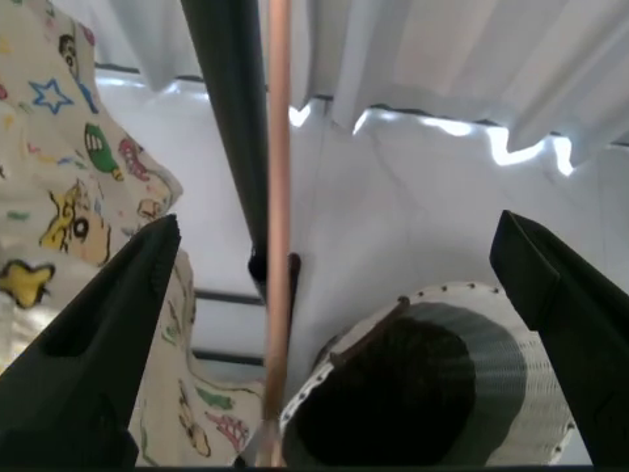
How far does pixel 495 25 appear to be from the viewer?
914 mm

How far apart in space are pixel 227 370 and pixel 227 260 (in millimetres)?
278

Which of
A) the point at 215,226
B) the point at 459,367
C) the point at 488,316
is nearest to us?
the point at 488,316

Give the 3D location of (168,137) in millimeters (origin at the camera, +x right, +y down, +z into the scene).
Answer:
(-417, -281, 1199)

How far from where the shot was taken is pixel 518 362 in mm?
785

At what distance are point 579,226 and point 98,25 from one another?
4.707 feet

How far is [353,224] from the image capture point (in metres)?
1.16

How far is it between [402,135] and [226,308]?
0.69 m

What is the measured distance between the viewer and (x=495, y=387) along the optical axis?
828mm

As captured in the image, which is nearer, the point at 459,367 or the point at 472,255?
the point at 459,367

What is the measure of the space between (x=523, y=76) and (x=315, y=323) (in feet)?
2.62

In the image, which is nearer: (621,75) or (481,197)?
(621,75)

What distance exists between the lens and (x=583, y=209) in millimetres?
1219

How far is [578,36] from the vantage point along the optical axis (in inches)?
35.56

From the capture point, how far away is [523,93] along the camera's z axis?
3.621 feet

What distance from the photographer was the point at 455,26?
3.059 ft

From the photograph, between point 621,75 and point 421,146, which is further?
point 421,146

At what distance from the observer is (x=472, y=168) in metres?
1.22

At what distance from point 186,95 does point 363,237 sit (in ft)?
2.17

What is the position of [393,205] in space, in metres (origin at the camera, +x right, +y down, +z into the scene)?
(0.218, -0.084, 1.176)

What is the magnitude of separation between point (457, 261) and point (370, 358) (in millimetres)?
364

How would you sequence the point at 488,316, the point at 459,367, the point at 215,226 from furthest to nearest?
the point at 215,226
the point at 459,367
the point at 488,316

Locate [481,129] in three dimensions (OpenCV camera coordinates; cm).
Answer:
(48.7, -31.1, 124.4)
